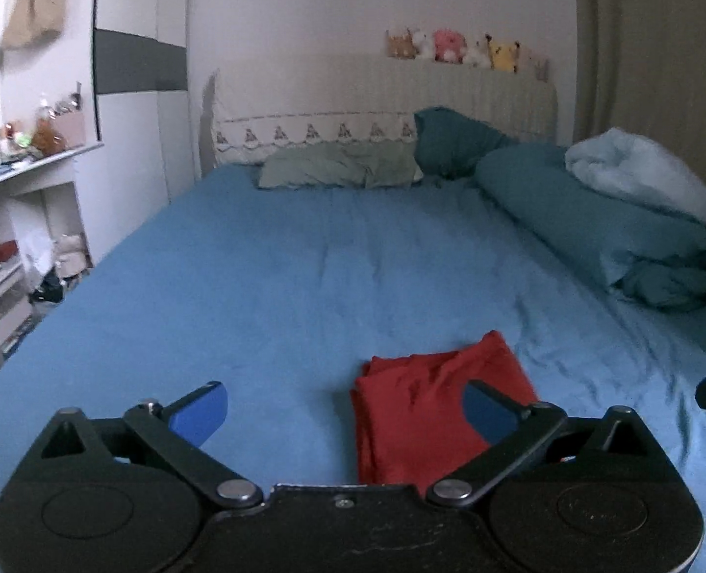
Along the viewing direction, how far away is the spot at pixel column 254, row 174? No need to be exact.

154 cm.

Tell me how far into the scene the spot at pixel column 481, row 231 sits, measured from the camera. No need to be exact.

97 cm.

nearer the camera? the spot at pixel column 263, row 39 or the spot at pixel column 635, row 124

The spot at pixel column 635, row 124.

